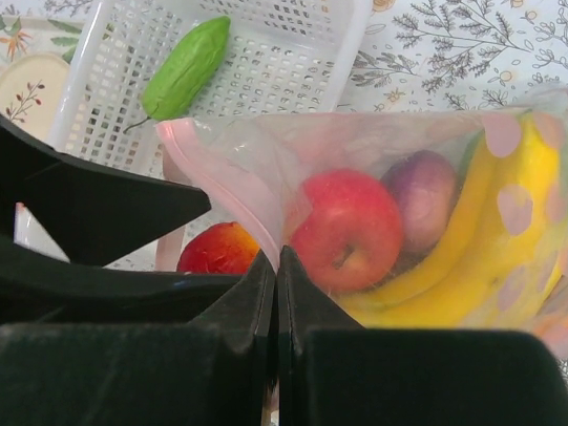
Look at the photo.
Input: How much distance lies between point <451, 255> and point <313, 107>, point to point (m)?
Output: Approximately 0.22 m
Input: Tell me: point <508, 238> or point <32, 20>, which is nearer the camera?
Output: Point <508, 238>
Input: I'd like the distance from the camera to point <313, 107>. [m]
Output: Approximately 0.41 m
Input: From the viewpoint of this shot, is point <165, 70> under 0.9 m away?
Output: Yes
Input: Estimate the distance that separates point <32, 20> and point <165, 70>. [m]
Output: Approximately 0.30 m
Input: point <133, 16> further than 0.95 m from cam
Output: No
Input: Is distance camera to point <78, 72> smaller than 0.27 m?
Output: No
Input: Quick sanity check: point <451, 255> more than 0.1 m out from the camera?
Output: Yes
